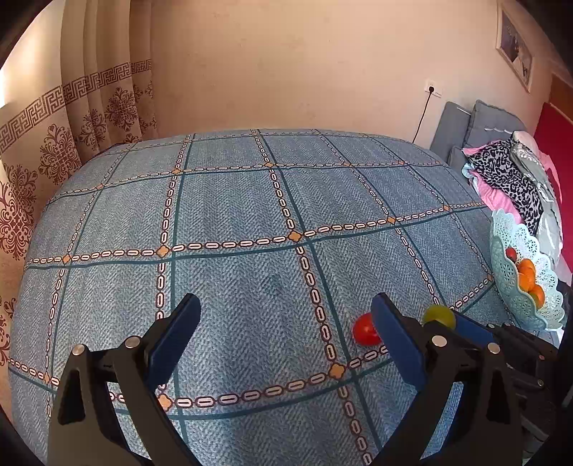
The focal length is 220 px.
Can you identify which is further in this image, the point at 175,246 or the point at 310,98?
the point at 310,98

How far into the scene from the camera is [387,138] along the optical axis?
458 millimetres

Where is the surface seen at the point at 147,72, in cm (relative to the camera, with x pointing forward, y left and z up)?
(58.0, 55.7, 66.4)

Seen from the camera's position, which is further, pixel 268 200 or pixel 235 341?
pixel 268 200

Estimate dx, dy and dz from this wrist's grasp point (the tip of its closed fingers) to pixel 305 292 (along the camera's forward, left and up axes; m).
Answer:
(0.047, -0.018, -0.012)

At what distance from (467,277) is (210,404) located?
11.55 inches

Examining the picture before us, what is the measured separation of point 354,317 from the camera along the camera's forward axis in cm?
16.6

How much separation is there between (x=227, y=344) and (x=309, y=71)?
43.06 inches

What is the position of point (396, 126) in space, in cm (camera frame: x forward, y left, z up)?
(111.1, -69.5, 66.8)

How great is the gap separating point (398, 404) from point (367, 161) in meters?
0.359

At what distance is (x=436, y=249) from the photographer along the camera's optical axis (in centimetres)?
22.7

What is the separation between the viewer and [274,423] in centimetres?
10.5

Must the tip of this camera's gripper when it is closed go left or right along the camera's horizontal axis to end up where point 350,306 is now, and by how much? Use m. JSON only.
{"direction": "right", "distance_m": 0.056}

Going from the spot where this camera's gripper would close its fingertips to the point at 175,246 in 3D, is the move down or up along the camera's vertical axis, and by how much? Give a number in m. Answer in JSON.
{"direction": "up", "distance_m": 0.025}

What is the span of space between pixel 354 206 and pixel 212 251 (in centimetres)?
17.1

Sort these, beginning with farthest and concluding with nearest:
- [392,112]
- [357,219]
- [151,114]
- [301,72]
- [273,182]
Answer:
1. [392,112]
2. [301,72]
3. [151,114]
4. [273,182]
5. [357,219]

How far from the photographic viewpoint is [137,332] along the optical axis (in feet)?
0.420

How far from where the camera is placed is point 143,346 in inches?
2.48

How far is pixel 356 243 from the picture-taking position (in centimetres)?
22.1

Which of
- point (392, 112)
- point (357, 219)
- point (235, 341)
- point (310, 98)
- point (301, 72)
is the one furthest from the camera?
point (392, 112)

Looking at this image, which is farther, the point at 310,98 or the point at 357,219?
the point at 310,98

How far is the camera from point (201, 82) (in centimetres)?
75.3

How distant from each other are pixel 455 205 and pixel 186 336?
0.402 metres

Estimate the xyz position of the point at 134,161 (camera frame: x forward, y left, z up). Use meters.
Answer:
(0.280, 0.240, 0.119)

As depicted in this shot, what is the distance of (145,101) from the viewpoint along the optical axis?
66.4 centimetres

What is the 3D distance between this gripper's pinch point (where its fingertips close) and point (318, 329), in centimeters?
5.4

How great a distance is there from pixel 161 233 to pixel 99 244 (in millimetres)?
77
